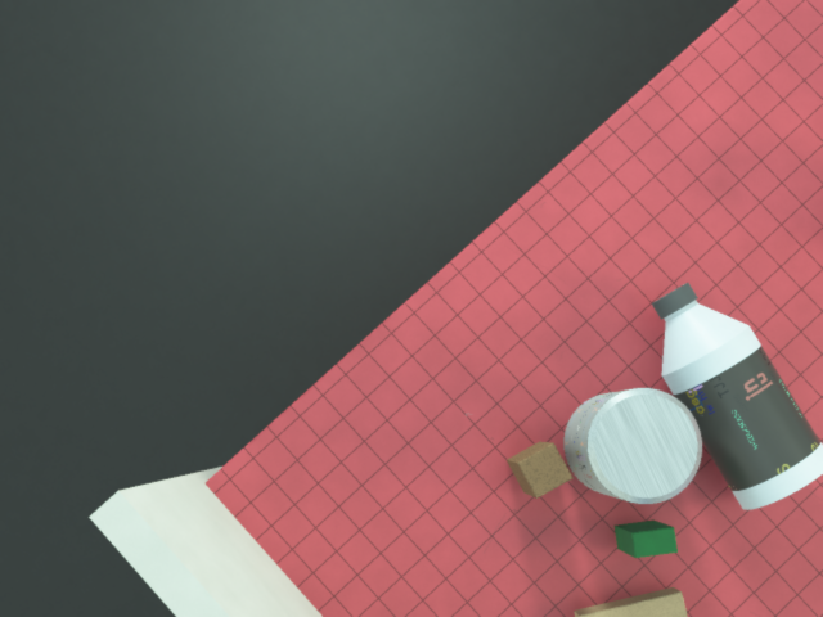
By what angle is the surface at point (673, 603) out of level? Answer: 0 deg
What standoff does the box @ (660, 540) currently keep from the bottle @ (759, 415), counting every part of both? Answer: 0.053 m
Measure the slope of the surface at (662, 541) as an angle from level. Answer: 0 deg
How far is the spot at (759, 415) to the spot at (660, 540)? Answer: 0.107 m
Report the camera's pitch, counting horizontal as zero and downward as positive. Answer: 84 deg
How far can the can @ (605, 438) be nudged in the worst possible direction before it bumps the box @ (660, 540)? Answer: 0.021 m
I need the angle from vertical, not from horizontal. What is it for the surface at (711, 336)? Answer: 55 deg
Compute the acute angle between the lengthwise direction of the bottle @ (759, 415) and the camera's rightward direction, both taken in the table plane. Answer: 60 deg
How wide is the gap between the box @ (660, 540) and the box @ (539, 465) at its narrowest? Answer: 0.055 m
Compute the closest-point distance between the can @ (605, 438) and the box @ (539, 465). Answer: 0.010 m
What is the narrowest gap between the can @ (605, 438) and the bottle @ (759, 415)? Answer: 0.013 m
